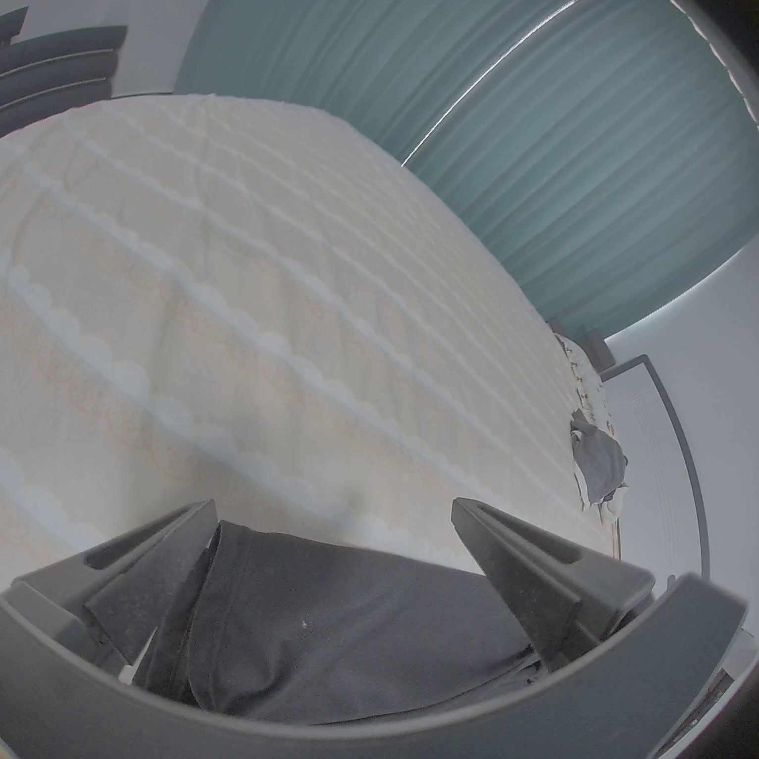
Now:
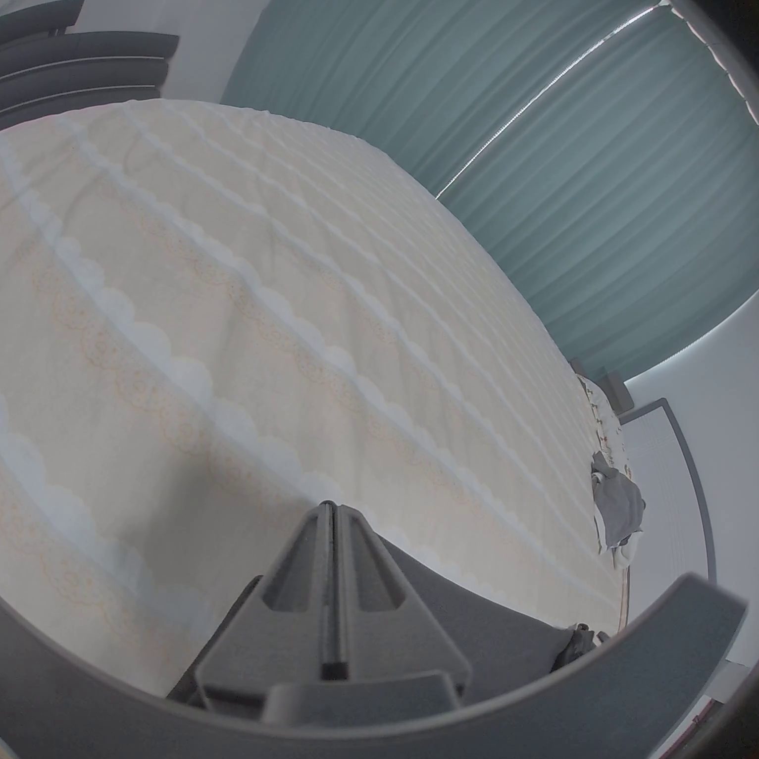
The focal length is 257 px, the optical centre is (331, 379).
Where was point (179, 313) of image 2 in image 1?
[117, 322]
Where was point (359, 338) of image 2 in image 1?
[296, 320]
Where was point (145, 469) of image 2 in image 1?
[100, 462]
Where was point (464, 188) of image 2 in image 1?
[432, 152]
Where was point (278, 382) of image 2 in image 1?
[211, 373]
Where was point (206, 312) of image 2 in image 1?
[142, 317]
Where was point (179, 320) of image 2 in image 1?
[118, 328]
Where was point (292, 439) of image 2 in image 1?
[226, 424]
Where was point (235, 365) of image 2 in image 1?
[170, 362]
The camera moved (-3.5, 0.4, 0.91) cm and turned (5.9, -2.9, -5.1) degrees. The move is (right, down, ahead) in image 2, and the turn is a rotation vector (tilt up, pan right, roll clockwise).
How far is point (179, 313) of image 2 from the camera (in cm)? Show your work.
In image 1: (117, 322)
Lens distortion: too large to triangulate
Estimated depth ≈ 12.4 cm
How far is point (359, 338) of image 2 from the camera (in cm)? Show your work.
In image 1: (296, 320)
Lens distortion: small
With the camera's turn undone = (296, 320) rotated by (-5.9, 2.9, 5.1) degrees = (314, 345)
Shift in x = 314 - 359 = -45 px
Pixels from centre = 314 - 331 = -17 px
Depth = (focal length × move right - pixels from centre × move ahead) / shift = (257 × (-3.5) - (-17) × 0.91) / (-45) = (-899.5 - (-15.47)) / (-45) = -884.03 / (-45) = 19.6 cm
